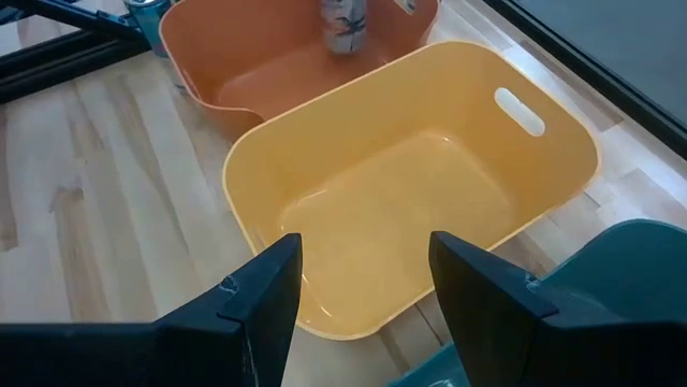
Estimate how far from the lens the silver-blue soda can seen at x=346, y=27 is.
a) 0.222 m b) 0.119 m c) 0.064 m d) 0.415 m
d

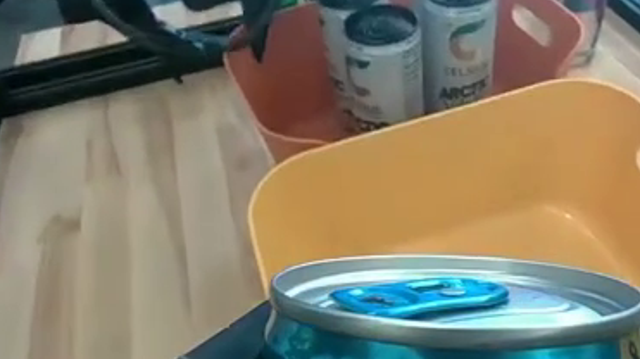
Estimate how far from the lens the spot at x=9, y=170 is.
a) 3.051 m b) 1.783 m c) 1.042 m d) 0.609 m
d

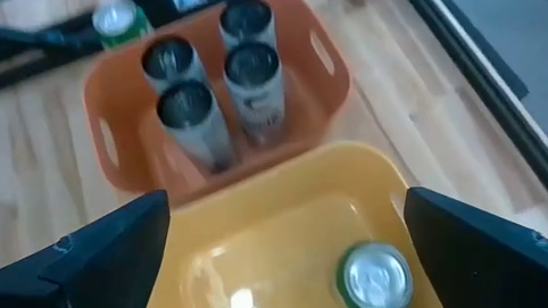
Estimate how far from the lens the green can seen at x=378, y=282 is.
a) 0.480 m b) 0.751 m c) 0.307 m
c

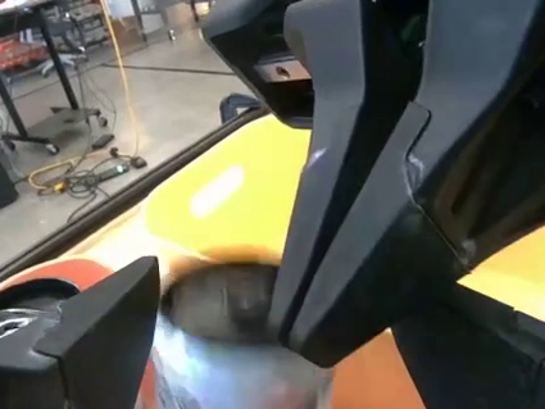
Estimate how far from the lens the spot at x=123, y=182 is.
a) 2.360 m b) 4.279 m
a

